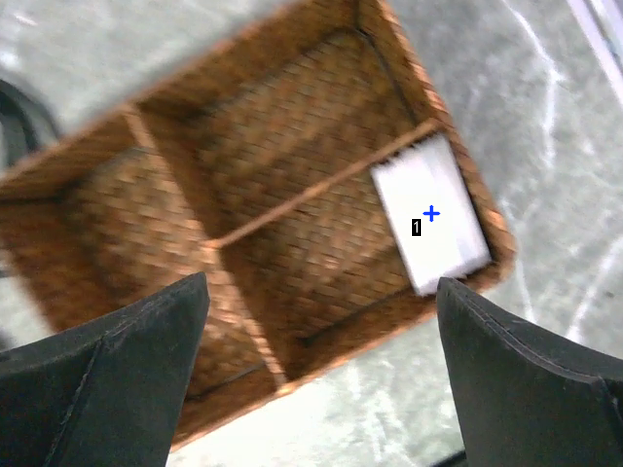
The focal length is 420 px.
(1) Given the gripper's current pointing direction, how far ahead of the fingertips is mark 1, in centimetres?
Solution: Mark 1: 9.1 cm.
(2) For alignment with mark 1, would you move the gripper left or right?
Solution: Mark 1? right.
